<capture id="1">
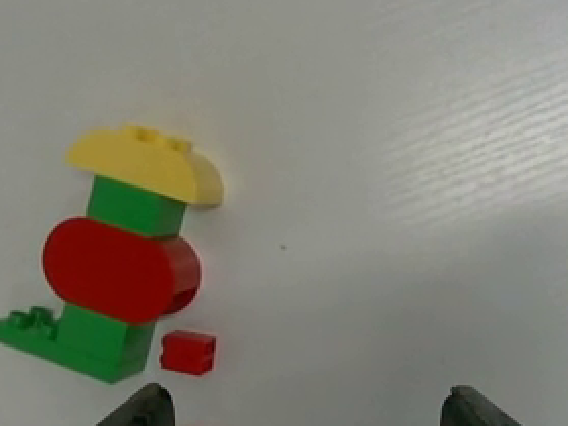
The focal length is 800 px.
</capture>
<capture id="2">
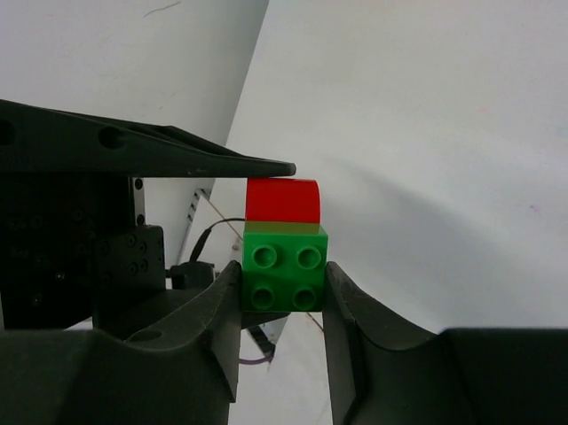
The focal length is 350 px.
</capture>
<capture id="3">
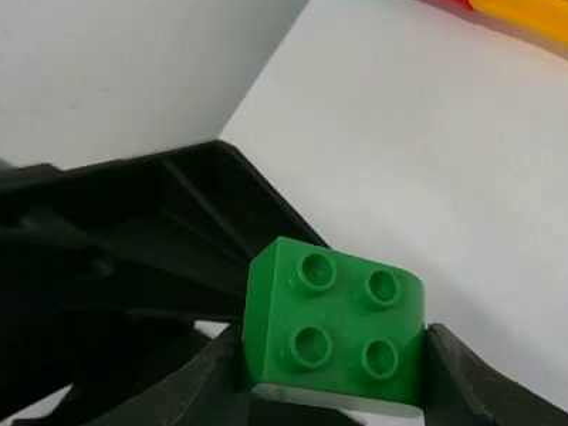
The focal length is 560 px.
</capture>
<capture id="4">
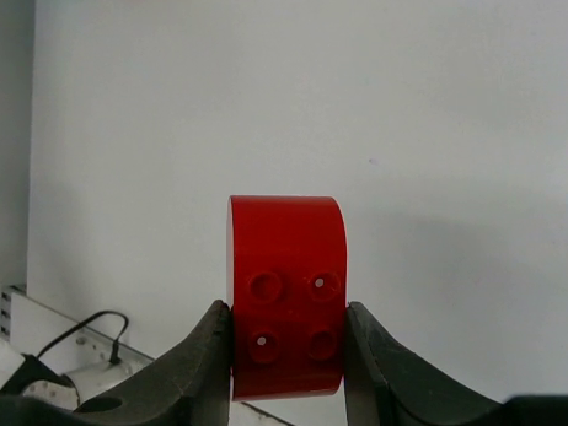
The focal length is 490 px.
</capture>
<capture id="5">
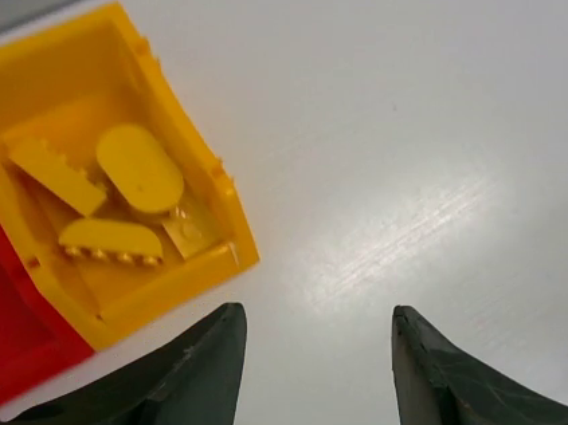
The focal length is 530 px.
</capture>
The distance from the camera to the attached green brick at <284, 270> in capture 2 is 13 cm.
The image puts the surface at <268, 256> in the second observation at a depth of 13 cm.
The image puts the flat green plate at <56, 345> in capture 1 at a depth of 34 cm.
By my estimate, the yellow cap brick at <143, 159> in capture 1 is 33 cm from the camera.
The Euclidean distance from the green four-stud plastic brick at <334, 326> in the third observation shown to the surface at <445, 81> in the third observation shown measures 41 cm.
